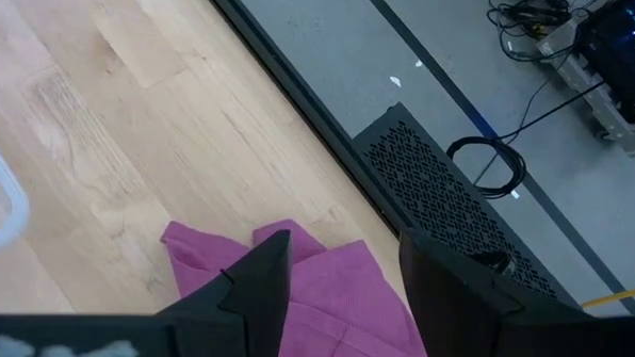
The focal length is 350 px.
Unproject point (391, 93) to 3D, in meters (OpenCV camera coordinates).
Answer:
(0.314, -0.361, 1.474)

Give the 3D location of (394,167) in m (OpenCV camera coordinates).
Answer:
(0.155, -0.021, 0.696)

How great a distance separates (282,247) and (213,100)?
0.277 meters

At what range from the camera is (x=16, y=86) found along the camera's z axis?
28.6 cm

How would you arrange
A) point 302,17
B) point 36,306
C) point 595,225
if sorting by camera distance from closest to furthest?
point 36,306 < point 302,17 < point 595,225

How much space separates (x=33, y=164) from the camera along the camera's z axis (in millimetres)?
272

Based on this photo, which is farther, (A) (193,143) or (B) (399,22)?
(B) (399,22)

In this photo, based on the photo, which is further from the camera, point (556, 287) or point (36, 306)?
point (556, 287)

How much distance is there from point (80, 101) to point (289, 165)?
0.192 m

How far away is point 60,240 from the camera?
26.2cm

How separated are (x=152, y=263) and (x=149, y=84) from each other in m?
0.165

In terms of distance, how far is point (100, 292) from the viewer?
25.9cm

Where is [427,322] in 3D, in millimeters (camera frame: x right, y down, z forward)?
(27, 36, 85)

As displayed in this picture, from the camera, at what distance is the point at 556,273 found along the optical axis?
1.430 m

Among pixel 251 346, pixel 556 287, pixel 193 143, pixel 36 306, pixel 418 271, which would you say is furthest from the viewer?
pixel 556 287

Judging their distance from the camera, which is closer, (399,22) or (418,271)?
(418,271)

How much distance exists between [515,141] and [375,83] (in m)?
0.711

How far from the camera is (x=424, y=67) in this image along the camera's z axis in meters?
1.573

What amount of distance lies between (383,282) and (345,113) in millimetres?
1131

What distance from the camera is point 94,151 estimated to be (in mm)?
289

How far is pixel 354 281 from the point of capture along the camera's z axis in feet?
0.944

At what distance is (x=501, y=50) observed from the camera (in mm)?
1750

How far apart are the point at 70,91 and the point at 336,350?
0.313 m
